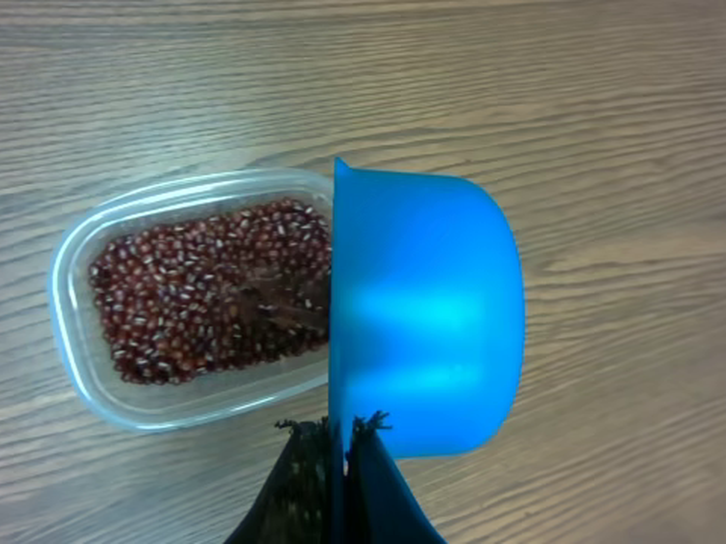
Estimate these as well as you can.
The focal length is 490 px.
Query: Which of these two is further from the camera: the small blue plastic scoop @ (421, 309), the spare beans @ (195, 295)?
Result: spare beans
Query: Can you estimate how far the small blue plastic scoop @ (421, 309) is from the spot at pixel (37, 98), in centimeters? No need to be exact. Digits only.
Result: 29
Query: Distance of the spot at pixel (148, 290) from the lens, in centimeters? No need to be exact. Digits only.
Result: 26
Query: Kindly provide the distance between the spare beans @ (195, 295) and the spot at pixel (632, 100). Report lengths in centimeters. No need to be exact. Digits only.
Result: 39
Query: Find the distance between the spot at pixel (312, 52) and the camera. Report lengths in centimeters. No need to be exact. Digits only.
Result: 33
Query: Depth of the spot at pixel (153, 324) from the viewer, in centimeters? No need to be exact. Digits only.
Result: 25
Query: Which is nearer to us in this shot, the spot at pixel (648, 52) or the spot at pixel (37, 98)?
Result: spot at pixel (37, 98)
